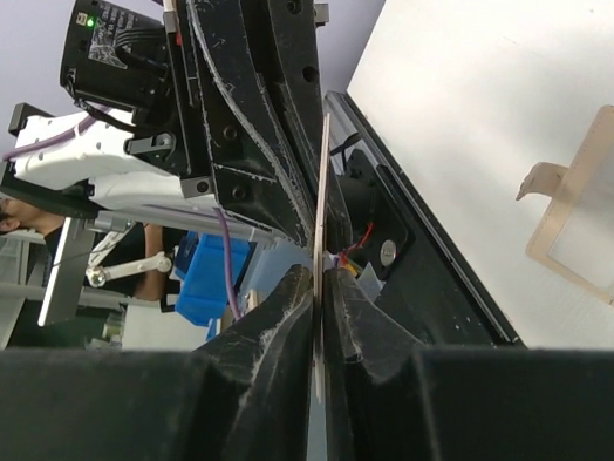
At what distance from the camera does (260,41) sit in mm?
198

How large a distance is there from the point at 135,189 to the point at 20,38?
31.6 centimetres

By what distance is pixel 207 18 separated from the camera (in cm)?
18.8

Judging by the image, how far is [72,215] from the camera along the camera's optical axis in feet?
1.76

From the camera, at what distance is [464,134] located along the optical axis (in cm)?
42.3

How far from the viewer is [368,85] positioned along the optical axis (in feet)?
2.08

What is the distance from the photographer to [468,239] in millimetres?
395

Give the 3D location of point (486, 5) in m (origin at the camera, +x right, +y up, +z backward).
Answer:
(0.173, 0.216, -0.425)

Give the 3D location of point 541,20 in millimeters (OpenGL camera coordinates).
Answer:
(191, 170, -357)

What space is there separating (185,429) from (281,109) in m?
0.17

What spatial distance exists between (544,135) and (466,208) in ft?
0.30

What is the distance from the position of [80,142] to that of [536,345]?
0.40 metres

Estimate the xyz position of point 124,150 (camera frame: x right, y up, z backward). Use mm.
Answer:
(-152, 67, -387)

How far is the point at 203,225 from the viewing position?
2.670 ft

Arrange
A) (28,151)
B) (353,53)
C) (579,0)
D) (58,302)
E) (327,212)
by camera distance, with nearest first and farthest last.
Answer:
(327,212) → (579,0) → (28,151) → (353,53) → (58,302)

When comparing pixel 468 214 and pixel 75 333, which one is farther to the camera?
pixel 75 333

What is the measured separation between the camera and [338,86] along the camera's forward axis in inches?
30.29

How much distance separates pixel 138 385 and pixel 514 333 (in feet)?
1.14

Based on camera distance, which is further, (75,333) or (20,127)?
(75,333)

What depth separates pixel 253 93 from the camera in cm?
18.8

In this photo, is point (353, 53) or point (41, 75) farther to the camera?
point (353, 53)

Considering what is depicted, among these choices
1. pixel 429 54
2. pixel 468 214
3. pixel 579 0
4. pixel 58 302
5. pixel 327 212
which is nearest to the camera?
pixel 327 212

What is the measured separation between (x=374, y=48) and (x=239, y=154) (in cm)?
50.0
